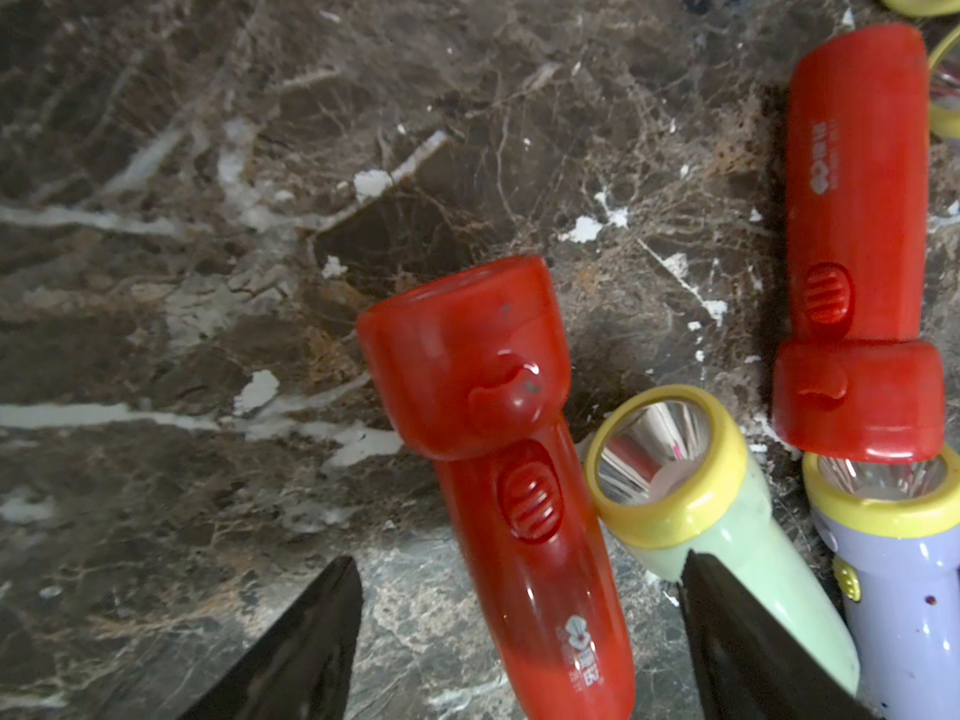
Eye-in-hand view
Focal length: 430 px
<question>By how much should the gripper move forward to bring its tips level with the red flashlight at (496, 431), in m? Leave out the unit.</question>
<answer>0.008</answer>
